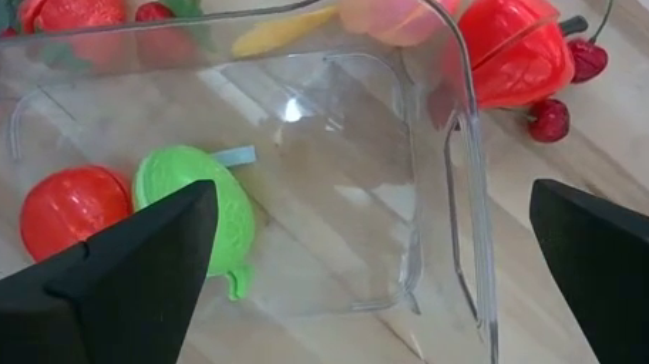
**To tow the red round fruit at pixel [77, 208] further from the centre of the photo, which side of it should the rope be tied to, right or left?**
Left.

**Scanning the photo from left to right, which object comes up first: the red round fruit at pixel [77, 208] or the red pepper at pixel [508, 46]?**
The red round fruit.

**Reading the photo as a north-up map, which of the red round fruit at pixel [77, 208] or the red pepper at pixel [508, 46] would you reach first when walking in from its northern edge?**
The red pepper.

